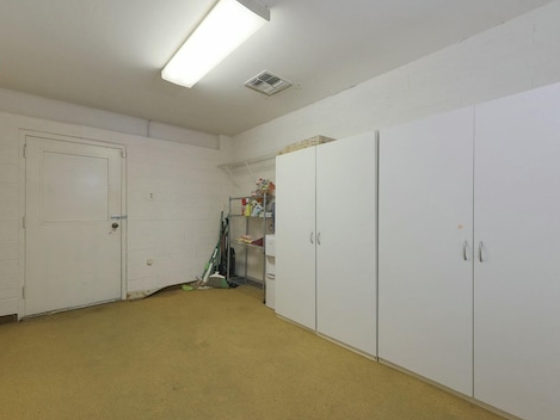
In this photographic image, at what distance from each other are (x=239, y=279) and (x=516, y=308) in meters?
3.50

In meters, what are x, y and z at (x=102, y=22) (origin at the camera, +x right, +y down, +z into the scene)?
(-1.24, -1.31, 1.89)

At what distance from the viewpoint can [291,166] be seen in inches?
108

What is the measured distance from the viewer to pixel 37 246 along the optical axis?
9.89 ft

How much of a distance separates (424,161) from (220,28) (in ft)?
5.55

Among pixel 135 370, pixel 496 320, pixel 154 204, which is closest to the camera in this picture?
pixel 496 320

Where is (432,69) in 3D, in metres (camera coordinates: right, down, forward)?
(1.29, -1.17, 2.21)

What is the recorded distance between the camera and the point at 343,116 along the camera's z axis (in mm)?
2903

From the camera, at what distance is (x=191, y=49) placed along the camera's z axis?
2.10 metres

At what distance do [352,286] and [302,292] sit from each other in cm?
61

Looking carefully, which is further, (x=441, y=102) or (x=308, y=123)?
(x=308, y=123)

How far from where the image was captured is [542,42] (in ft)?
5.64

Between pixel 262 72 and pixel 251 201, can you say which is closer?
pixel 262 72

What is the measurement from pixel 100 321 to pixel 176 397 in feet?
5.82

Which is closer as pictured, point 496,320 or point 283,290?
point 496,320

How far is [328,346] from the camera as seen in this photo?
2.24m

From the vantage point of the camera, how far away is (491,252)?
1.50m

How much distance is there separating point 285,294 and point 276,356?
76 centimetres

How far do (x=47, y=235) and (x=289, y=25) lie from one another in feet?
11.3

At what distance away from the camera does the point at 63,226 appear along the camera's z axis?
317cm

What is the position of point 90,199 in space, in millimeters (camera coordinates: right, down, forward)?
(-2410, -117, 3359)

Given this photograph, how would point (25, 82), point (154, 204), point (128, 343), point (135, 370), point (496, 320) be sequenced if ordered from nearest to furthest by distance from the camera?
point (496, 320) → point (135, 370) → point (128, 343) → point (25, 82) → point (154, 204)

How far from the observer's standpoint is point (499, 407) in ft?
4.69
